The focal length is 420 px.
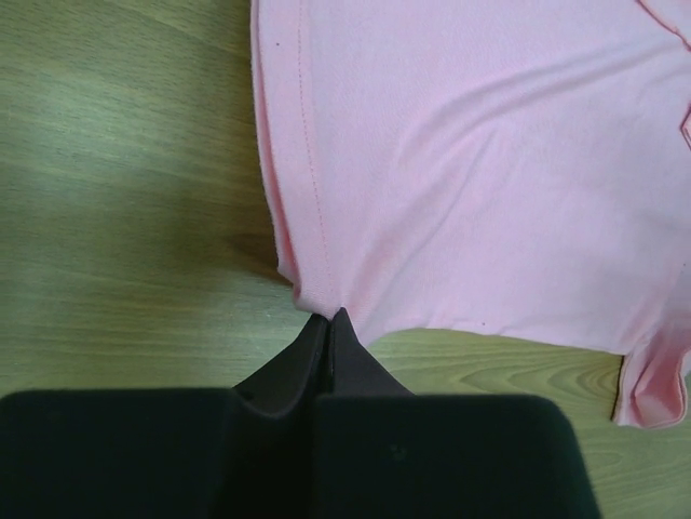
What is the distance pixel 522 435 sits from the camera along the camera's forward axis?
0.103 feet

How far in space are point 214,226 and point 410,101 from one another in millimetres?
119

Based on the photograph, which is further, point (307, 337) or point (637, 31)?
point (637, 31)

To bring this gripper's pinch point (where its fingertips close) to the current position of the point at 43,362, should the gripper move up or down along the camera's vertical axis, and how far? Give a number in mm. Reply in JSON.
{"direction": "down", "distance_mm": 23}

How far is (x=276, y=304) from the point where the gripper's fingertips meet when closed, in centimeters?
6.8

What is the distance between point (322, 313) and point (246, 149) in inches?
3.72

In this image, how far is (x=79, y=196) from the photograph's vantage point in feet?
0.541

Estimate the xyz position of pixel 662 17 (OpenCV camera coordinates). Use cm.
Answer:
(22.7, -17.9, 30.3)

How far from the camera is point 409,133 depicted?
0.222m

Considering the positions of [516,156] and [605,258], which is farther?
[605,258]

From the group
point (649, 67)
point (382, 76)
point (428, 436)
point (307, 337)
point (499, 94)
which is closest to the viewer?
point (428, 436)

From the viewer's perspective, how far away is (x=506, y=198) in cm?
26.8

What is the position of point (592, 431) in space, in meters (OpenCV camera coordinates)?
(0.213, 0.145, 0.365)

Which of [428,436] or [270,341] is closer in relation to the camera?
[428,436]

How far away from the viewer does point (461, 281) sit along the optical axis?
0.263 meters

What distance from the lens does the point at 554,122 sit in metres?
0.275

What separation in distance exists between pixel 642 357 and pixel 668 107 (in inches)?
8.35

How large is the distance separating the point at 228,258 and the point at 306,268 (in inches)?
1.59

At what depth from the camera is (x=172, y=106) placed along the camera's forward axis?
175 millimetres

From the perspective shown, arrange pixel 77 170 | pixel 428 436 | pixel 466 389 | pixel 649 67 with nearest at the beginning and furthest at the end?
pixel 428 436
pixel 77 170
pixel 466 389
pixel 649 67

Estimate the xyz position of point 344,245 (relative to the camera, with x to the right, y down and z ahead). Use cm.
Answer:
(-0.2, -1.0, 21.5)

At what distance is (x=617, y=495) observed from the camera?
40.3 centimetres

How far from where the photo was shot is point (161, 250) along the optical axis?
0.597 ft

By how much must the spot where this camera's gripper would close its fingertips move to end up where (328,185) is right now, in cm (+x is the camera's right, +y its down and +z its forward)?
(-0.4, -5.5, 5.7)

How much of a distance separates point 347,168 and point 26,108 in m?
0.131

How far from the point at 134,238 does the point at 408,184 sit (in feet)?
0.449

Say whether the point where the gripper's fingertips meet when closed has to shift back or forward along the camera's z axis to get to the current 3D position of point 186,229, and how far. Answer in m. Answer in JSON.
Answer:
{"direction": "forward", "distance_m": 0.036}
